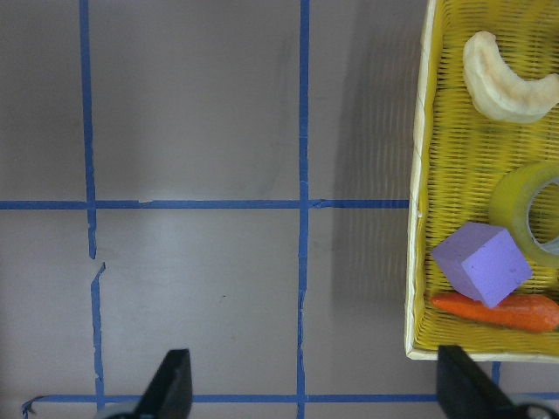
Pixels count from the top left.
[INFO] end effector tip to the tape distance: 35.7 cm.
